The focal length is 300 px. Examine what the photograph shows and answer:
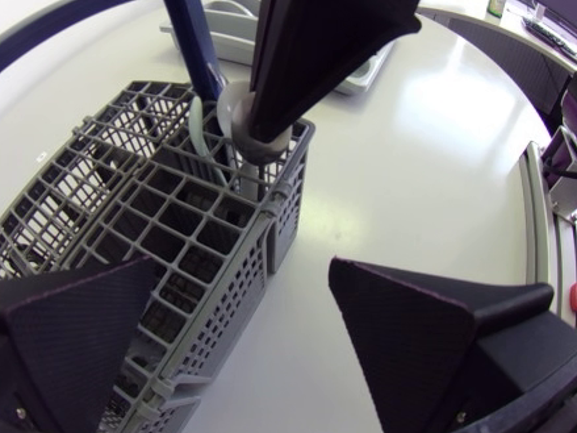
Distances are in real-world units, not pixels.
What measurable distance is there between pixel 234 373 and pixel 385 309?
0.549 feet

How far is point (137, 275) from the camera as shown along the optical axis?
0.089 m

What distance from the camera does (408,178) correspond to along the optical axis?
0.302 meters

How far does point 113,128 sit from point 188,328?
0.137m

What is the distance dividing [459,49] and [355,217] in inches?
21.09

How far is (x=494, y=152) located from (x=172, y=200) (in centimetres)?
40.5

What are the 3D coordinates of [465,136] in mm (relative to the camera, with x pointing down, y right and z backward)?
(-101, 247, -346)

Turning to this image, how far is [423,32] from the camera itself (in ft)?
1.747

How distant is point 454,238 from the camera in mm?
265

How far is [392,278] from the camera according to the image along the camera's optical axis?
7.3 cm

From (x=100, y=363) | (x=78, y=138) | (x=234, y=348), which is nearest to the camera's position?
(x=100, y=363)

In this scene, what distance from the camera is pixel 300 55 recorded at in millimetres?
86

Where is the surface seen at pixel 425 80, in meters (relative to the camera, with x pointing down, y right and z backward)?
(-0.209, 0.230, -0.412)

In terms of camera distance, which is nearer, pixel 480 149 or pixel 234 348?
pixel 234 348

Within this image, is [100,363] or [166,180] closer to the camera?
[100,363]

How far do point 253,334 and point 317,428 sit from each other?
9.0 centimetres

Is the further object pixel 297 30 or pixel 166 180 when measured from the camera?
pixel 166 180

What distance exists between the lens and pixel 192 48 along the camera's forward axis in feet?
0.458

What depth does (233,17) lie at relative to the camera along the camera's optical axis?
41.6 centimetres

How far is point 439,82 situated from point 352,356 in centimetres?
43.2

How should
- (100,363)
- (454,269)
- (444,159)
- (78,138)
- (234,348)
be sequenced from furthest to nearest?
(444,159)
(454,269)
(234,348)
(78,138)
(100,363)

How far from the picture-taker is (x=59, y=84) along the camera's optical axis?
1.342 ft

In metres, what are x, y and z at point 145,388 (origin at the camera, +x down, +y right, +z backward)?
(0.068, -0.051, -0.091)
